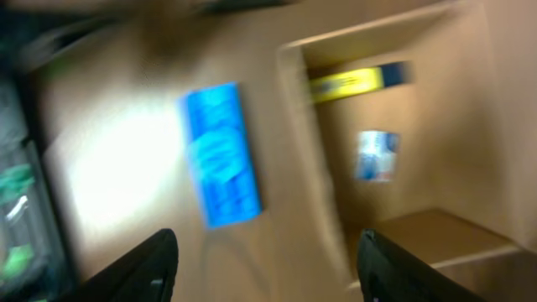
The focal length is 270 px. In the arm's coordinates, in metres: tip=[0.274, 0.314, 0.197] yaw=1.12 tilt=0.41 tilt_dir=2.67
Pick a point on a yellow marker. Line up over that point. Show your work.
Yellow marker: at (341, 85)
Spot straight below the gripper: (265, 177)
Error right in the image: about 0.080 m
Error up in the image: about 0.100 m
Image right, in the arm's axes = (cos(yaw), sin(yaw)) = (cos(1.12), sin(1.12)) = (0.436, 0.900)
Image up, in the arm's axes = (-sin(yaw), cos(yaw)) = (-0.900, 0.436)
Move = error right * image right + error up * image up = 0.080 * (0.436, 0.900) + 0.100 * (-0.900, 0.436) = (-0.055, 0.116) m
New position = tip + move = (0.274, 0.314) + (-0.055, 0.116) = (0.219, 0.430) m
Distance to move = sqrt((-0.055)^2 + 0.116^2) = 0.128 m
Lined up to begin with (within 0.02 m)? 0.128 >= 0.02, so no
